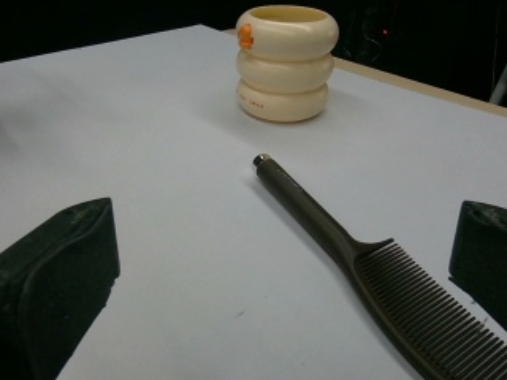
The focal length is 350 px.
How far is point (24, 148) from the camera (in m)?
0.320
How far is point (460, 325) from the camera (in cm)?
17.9
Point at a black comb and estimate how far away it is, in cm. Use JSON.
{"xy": [444, 342], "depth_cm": 17.2}
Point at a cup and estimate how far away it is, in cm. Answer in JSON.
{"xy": [285, 34], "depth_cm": 30.7}
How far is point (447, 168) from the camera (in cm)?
30.7
